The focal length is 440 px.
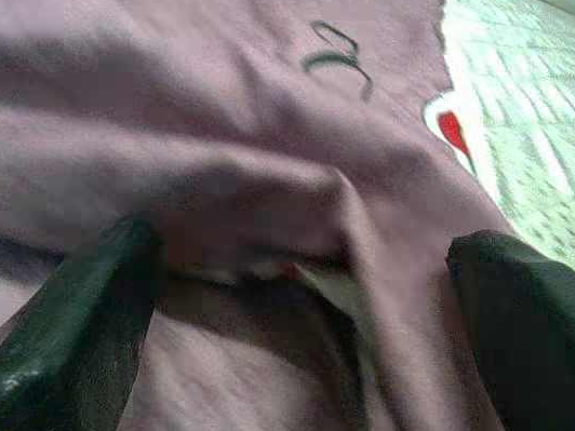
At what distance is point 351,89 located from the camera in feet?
0.800

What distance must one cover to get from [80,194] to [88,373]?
0.046 m

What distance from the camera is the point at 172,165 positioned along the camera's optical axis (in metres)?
0.092

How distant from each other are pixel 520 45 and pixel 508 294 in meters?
0.726

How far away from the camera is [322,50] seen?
10.91 inches

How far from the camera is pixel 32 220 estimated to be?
0.315 feet

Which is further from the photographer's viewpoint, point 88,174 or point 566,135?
point 566,135

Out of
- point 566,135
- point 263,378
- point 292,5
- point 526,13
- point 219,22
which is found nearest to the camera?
point 263,378

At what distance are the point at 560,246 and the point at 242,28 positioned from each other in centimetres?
23.4

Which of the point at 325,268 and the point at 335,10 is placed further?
the point at 335,10

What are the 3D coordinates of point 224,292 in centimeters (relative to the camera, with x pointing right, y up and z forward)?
(-1.7, -2.1, 11.9)

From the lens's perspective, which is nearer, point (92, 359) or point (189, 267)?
point (92, 359)

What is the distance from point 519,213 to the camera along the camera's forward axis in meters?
0.287

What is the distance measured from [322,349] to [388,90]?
193mm

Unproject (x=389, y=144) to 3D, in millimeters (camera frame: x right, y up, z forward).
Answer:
(24, 17, 107)

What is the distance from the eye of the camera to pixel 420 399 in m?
0.084

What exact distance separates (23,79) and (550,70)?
691 mm

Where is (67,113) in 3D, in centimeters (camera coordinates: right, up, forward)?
(-5.0, 2.3, 9.8)

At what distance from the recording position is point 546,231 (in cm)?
28.1

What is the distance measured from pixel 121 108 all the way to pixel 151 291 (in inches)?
1.67

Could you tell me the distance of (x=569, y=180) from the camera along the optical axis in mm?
352

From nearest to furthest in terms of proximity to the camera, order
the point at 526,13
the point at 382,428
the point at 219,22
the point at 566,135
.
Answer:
the point at 382,428
the point at 219,22
the point at 566,135
the point at 526,13

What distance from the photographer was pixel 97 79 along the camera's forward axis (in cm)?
9.7
